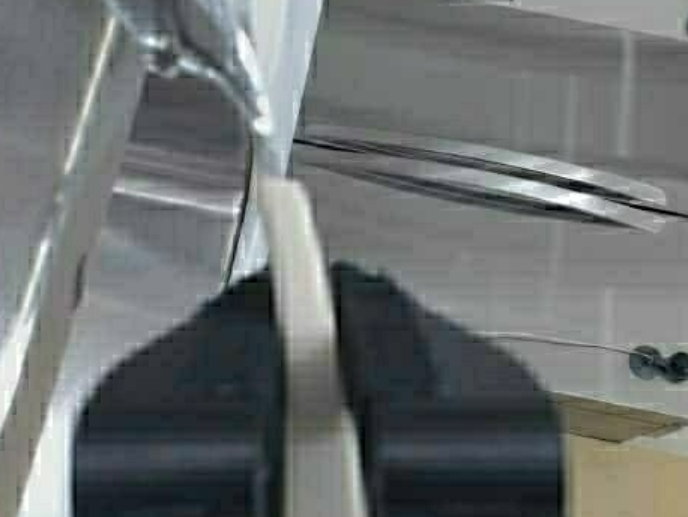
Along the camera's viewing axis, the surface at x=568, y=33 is 1.80m out.
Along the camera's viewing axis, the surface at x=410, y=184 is 1.68m out.
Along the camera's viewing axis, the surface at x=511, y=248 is 1.60m out.
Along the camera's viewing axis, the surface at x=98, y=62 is 0.34m out.
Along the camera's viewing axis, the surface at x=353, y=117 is 1.76m out.
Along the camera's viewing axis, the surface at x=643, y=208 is 1.61m out.
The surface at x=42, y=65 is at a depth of 0.33m.
